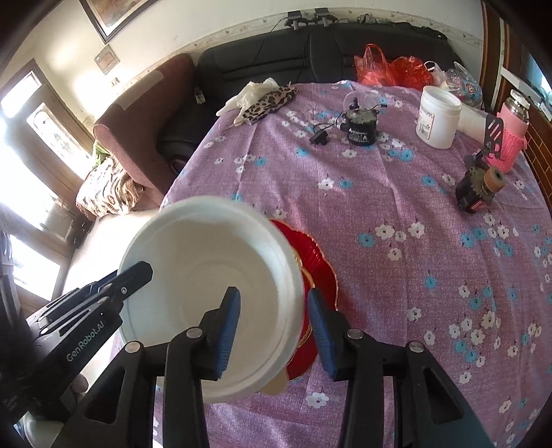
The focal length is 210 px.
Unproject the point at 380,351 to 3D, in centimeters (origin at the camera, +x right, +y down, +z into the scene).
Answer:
(4.0, 4.3, 6.4)

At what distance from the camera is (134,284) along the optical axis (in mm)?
136

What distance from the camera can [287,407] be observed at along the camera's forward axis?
0.625 feet

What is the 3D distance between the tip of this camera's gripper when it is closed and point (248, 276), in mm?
43

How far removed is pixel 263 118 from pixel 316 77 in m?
0.916

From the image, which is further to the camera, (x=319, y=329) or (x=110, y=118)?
(x=110, y=118)

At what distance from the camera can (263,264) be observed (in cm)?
15.5

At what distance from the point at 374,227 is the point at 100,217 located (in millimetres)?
2707

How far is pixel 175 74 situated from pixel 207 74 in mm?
246

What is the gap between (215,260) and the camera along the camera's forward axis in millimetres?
177

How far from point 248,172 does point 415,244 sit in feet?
0.999

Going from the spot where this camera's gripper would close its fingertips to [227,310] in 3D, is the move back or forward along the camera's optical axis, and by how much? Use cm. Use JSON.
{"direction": "back", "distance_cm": 3.4}

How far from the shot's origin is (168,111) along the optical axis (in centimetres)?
114.3

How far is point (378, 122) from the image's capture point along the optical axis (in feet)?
1.173

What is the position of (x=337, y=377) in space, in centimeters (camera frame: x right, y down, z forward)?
(2.3, 5.1, 6.2)

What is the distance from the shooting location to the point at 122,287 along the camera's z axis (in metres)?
0.123

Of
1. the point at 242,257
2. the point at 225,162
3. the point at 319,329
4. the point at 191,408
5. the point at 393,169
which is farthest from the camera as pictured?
the point at 225,162

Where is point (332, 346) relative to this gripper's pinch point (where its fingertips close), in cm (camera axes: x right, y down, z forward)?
(2.2, 0.6, -5.7)

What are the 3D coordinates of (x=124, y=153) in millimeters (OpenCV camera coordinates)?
(-880, -504, 960)

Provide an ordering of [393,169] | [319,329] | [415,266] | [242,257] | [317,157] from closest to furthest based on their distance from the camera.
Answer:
1. [319,329]
2. [242,257]
3. [415,266]
4. [393,169]
5. [317,157]

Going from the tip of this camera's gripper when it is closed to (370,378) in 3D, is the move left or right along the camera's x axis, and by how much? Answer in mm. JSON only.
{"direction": "right", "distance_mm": 30}

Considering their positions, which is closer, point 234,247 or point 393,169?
point 234,247

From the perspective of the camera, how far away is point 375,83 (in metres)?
0.731

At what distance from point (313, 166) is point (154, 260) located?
0.281m

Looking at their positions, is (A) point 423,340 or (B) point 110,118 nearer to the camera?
(A) point 423,340

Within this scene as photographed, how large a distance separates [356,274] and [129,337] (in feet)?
0.826

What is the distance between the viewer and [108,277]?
0.136 metres
